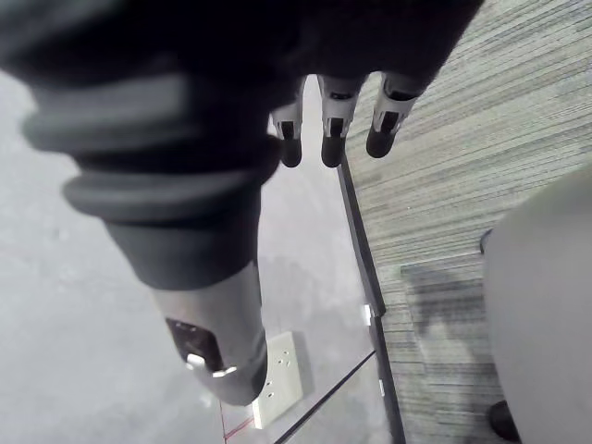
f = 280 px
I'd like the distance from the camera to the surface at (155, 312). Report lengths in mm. Its depth is about 267mm.
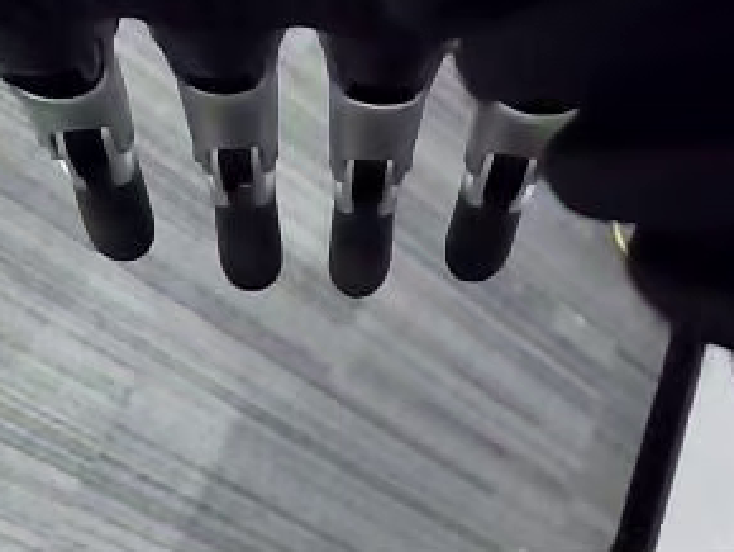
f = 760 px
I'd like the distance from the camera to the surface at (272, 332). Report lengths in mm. Its depth is about 693mm.
